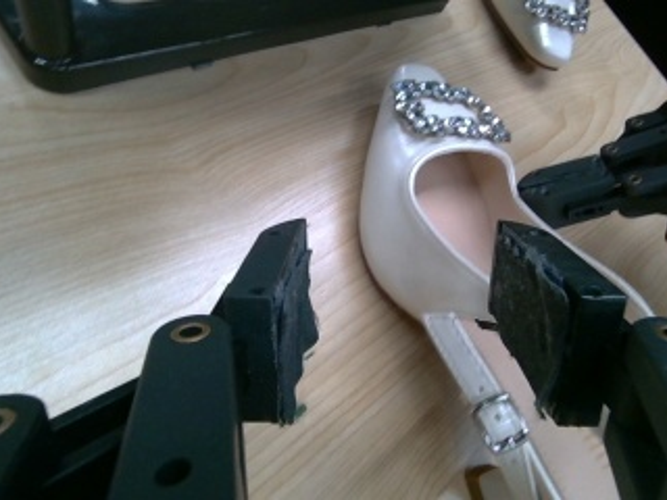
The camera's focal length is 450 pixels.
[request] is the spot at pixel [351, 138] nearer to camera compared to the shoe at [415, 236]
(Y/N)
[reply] N
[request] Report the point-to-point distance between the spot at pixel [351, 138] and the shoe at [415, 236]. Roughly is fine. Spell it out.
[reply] eight centimetres
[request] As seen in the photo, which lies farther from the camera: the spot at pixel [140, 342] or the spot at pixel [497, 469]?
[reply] the spot at pixel [497, 469]
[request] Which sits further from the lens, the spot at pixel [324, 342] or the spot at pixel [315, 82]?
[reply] the spot at pixel [315, 82]
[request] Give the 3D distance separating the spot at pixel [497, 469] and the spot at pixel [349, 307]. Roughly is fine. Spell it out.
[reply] nine centimetres
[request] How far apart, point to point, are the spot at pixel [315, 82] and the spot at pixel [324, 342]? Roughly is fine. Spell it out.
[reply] fourteen centimetres
